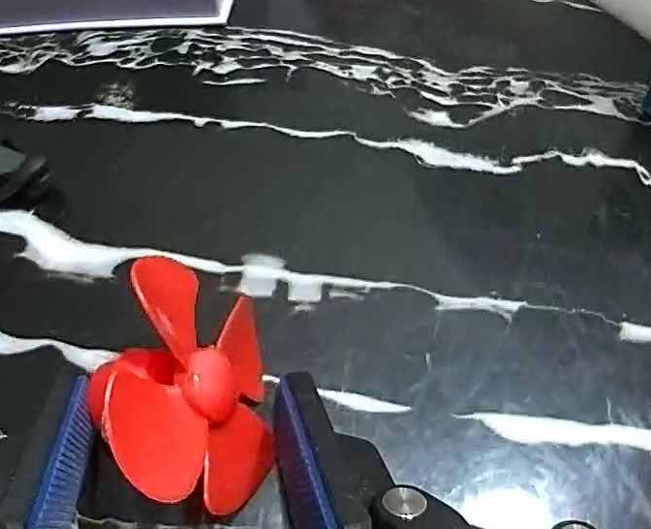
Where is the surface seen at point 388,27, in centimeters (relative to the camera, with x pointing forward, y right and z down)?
(21.3, 2.7, -8.8)

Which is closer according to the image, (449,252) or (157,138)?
(449,252)

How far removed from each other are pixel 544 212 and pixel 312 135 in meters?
0.07

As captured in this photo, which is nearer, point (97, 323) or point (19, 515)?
point (19, 515)

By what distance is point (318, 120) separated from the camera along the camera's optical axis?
0.606 feet

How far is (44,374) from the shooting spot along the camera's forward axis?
0.14 metres

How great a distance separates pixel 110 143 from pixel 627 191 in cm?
16.6

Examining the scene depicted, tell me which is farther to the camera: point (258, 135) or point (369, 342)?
point (258, 135)

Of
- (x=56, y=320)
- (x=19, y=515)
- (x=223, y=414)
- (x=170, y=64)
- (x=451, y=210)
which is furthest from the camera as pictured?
(x=170, y=64)

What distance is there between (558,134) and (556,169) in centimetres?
1.6

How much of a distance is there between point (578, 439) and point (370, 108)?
117mm

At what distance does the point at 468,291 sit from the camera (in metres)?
0.15

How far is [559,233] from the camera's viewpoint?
163 millimetres

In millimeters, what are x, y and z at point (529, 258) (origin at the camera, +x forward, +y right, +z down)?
(158, 57, -1)

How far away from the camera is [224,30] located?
211 mm

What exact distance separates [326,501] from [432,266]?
86 mm

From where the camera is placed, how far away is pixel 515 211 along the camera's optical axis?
16.6 centimetres

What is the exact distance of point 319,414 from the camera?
0.10 metres

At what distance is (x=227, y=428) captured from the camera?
10.4 centimetres

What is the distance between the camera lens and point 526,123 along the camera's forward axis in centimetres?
18.6

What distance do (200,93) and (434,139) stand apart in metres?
0.08

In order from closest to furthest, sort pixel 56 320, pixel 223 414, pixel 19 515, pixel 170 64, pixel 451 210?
pixel 19 515
pixel 223 414
pixel 56 320
pixel 451 210
pixel 170 64

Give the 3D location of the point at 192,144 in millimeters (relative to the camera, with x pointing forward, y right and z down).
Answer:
(178, -41, -37)
